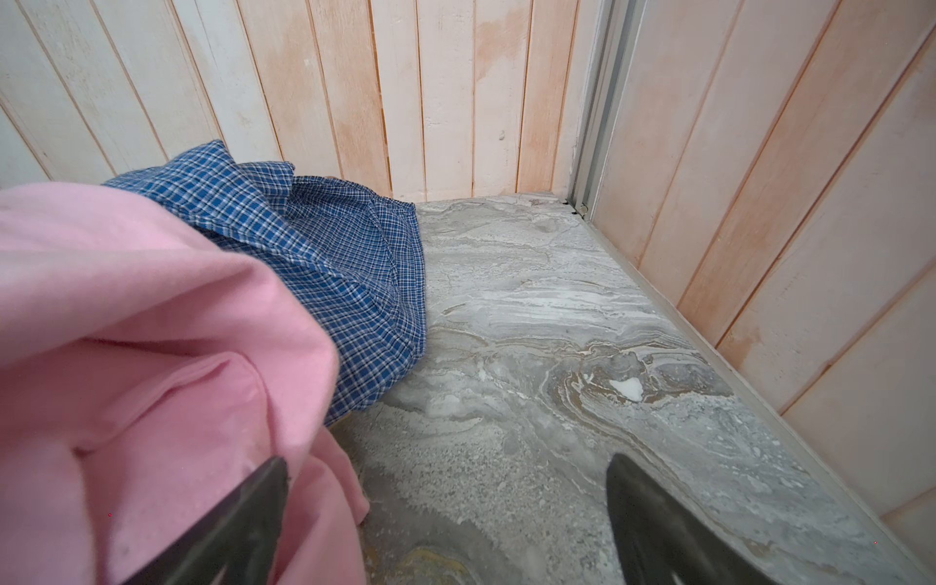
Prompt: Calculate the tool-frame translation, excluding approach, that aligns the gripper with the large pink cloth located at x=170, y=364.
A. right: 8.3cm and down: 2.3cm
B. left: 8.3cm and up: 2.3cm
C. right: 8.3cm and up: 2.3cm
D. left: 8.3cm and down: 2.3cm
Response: B.

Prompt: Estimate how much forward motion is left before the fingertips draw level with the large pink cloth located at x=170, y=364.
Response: 1.9cm.

